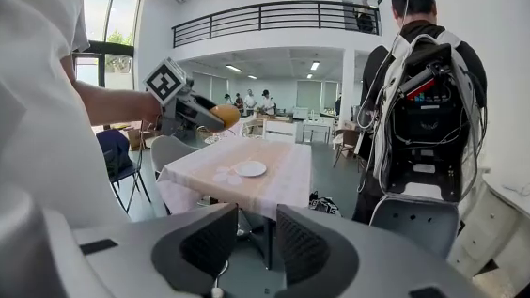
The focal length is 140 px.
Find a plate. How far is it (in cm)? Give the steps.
Position in the image: (250, 167)
Edge pixels: (233, 169), (267, 169)
Span in the image = 267 − 233 = 34 px
Real span ≈ 16.3 cm
Distance from the camera = focal length × real span / span in the image = 140 × 16.3 / 34 = 67.1 cm
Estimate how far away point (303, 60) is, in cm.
428.1
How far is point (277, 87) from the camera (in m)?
5.739
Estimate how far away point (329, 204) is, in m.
1.090
